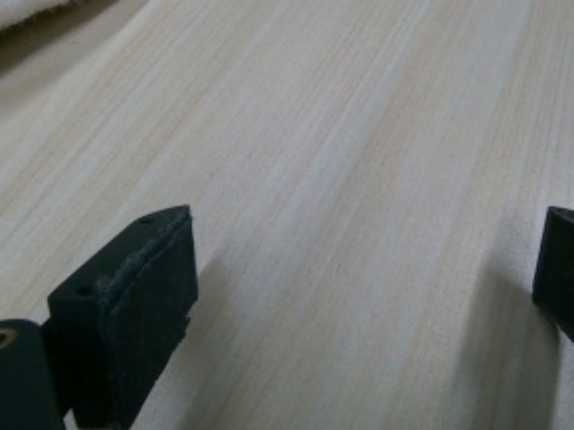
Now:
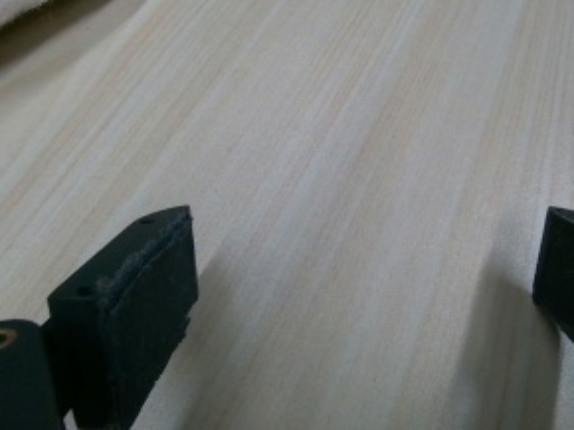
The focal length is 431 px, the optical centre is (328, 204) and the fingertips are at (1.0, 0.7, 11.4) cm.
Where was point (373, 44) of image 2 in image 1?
[365, 63]
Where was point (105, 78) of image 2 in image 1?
[89, 95]
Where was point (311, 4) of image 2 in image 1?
[304, 21]
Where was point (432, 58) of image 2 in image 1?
[427, 80]
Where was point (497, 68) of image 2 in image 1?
[494, 92]
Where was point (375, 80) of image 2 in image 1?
[366, 101]
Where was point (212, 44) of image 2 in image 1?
[201, 61]
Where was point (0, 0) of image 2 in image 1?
out of view
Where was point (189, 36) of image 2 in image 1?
[176, 52]
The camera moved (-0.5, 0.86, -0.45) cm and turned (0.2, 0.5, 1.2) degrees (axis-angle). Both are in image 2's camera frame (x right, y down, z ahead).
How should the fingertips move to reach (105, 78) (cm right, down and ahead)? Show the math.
Match in image 1: (89, 95)
Lens distortion: small
Without the rotation = (89, 95) rotated by (-0.2, -0.5, -1.2) degrees = (82, 101)
Disparity in x = 82 - 105 = -23 px
Pixels from centre = 82 - 328 = -246 px
Depth = (focal length * move right - pixels from centre * move ahead) / disparity = (431 * (-0.5) - (-246) * (-0.45)) / (-23) = (-215.5 - 110.7) / (-23) = -326.2 / (-23) = 14.2 cm
Right of the camera = (x - centre x) * depth / focal length = (105 - 328) * 14.2 / 431 = -7.3 cm
Down from the camera = (y - centre y) * depth / focal length = (78 - 204) * 14.2 / 431 = -4.2 cm
Offset = (right, down, depth) - fingertips = (-7.3, -4.2, 14.2) - (1.0, 0.7, 11.4) = (-8.3, -4.9, 2.8) cm
Between the fingers? no
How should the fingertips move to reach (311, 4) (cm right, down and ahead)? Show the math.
Match in image 1: (304, 21)
Lens distortion: small
Without the rotation = (304, 21) rotated by (-0.2, -0.5, -1.2) degrees = (296, 23)
Disparity in y = 23 - 4 = 19 px
Pixels from centre = 23 - 204 = -181 px
Depth = (focal length * move down - pixels from centre * move ahead) / disparity = (431 * 0.86 - (-181) * (-0.45)) / 19 = (370.66 - 81.45) / 19 = 289.21 / 19 = 15.2 cm
Right of the camera = (x - centre x) * depth / focal length = (311 - 328) * 15.2 / 431 = -0.6 cm
Down from the camera = (y - centre y) * depth / focal length = (4 - 204) * 15.2 / 431 = -7.1 cm
Offset = (right, down, depth) - fingertips = (-0.6, -7.1, 15.2) - (1.0, 0.7, 11.4) = (-1.6, -7.8, 3.8) cm
Between the fingers? no
